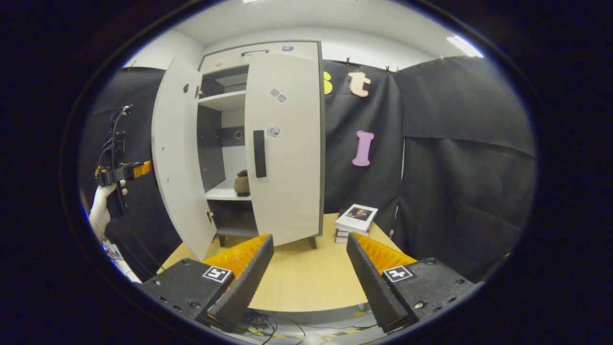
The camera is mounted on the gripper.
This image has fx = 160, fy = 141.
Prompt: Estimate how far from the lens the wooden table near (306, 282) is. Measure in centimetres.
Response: 44.6 cm

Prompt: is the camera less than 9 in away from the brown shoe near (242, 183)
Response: no

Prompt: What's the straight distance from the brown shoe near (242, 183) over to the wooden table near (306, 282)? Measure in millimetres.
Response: 503 mm

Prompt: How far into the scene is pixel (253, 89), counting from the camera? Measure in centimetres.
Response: 37.0 cm

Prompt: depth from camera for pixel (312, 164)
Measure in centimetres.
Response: 52.4 cm

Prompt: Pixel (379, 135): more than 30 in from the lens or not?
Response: yes

